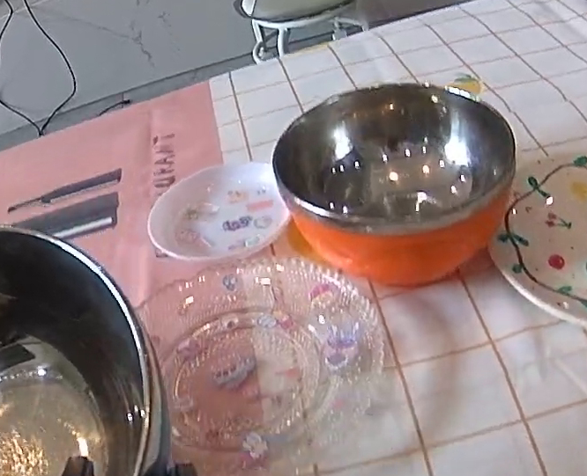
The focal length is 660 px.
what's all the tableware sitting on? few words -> a table with a checked cloth
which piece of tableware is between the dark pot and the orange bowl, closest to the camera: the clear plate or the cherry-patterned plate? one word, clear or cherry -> Clear
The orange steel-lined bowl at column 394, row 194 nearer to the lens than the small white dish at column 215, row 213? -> yep
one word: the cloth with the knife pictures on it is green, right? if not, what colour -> Pink
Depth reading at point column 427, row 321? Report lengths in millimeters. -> around 333 mm
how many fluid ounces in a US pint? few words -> 16 fluid ounces
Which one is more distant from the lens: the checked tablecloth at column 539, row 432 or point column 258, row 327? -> point column 258, row 327
